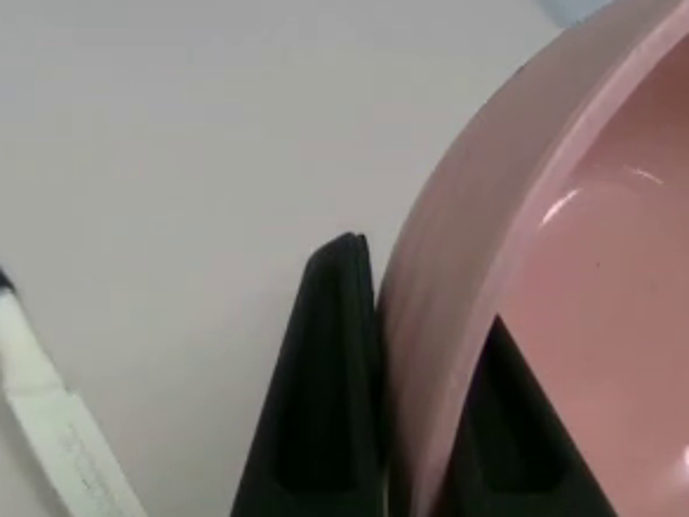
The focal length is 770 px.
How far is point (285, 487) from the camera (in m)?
0.077
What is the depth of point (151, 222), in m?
0.401
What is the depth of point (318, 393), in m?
0.088
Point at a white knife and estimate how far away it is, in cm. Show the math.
Position in the image: (62, 431)
Edges: (23, 429), (79, 398)
Size in the image = √((79 - 23)² + (429 - 398)²) = 64 px
Actual size ≈ 2.4 cm
Depth = focal length · actual size / size in the image = 770 · 2.4 / 64 = 28.9 cm
